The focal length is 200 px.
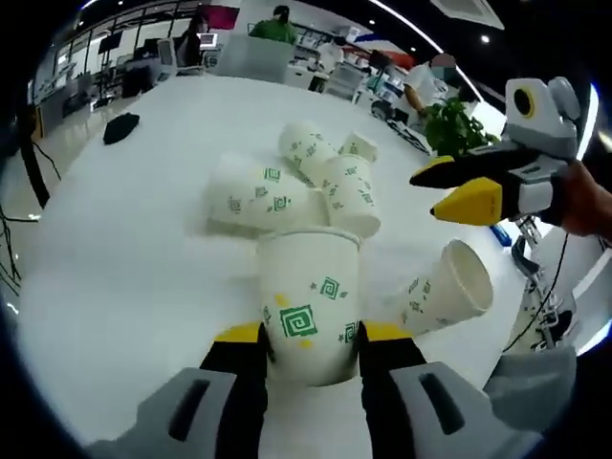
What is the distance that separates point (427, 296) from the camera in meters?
0.150

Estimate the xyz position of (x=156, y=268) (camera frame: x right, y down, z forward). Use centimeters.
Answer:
(-14.1, 3.6, 14.1)

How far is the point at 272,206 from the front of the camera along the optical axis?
181 mm

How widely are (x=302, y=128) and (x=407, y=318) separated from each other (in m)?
0.277

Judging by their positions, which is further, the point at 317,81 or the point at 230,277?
the point at 317,81

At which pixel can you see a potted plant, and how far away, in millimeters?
(454, 125), 492 millimeters

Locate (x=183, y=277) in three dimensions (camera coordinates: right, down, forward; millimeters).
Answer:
(-112, 44, 148)

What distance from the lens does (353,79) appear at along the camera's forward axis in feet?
7.376

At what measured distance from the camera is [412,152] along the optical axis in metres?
0.685

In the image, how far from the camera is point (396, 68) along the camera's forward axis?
3669 millimetres

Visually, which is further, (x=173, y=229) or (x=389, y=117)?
(x=389, y=117)

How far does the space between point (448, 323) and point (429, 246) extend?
0.187 metres

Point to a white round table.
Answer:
(115, 249)

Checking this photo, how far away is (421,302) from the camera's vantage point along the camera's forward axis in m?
0.157

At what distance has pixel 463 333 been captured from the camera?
0.195 metres

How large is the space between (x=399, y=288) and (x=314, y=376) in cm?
16.7

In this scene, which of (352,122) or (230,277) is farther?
(352,122)

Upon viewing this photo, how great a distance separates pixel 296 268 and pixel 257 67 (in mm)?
1432

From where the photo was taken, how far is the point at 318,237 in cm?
10.3
